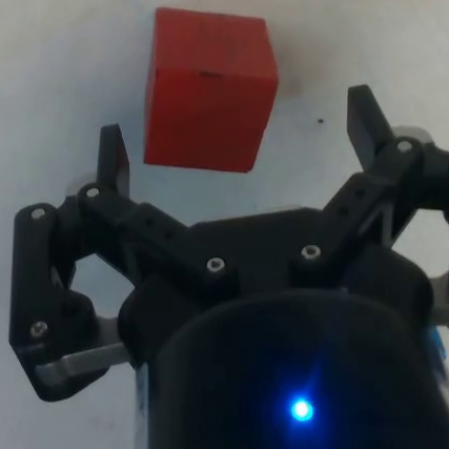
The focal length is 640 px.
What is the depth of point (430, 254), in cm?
38.9
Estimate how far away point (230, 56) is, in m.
0.253
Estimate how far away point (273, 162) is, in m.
0.337
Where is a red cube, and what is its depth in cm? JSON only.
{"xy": [212, 76], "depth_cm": 24.3}
